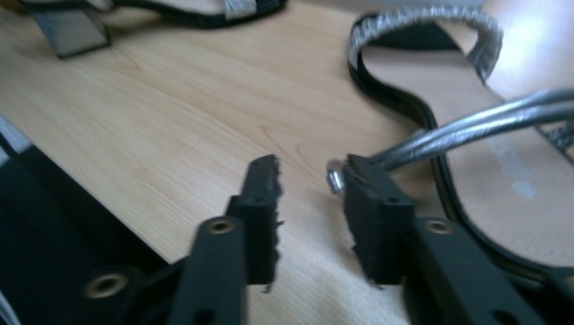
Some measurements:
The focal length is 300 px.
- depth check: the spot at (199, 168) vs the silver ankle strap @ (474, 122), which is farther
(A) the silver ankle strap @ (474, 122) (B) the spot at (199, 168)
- (B) the spot at (199, 168)
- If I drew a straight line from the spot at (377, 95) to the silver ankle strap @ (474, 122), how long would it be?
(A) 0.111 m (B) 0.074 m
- (A) 0.111 m
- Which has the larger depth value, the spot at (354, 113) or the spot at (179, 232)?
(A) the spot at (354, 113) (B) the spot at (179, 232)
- (A) the spot at (354, 113)
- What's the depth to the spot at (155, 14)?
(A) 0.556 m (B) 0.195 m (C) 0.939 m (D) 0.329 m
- (D) 0.329 m
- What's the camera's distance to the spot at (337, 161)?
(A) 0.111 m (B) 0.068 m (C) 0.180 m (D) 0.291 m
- (C) 0.180 m
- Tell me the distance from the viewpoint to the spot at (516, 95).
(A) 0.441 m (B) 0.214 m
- (B) 0.214 m
